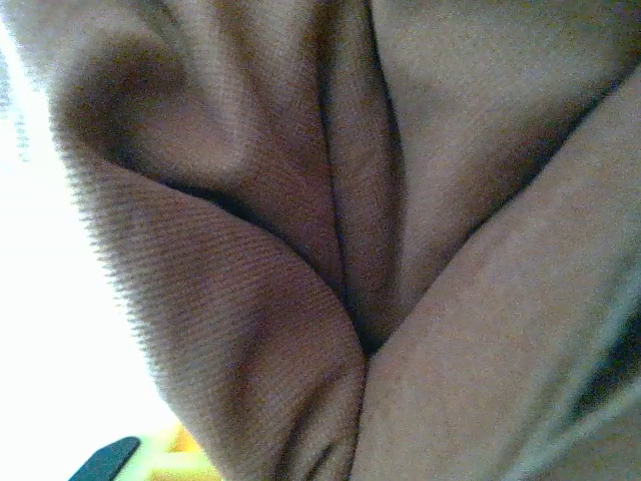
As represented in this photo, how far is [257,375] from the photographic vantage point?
69mm

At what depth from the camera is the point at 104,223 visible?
0.06 meters

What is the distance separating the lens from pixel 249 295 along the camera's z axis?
68 mm

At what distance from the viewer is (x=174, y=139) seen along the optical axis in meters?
0.06

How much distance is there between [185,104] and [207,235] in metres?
0.02

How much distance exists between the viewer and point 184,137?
65mm

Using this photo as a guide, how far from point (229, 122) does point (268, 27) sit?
0.02m

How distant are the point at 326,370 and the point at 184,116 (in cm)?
5.2

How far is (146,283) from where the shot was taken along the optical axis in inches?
2.27

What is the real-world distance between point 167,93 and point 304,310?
4.5cm

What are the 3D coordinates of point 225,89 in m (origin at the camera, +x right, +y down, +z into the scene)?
(-0.016, -0.026, 0.065)

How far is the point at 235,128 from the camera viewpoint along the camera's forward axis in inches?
2.61

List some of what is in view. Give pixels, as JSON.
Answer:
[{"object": "bunched brown cloth", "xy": [332, 251]}]

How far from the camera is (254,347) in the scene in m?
0.07

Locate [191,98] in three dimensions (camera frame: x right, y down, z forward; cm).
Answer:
(-2.2, -2.5, 6.6)
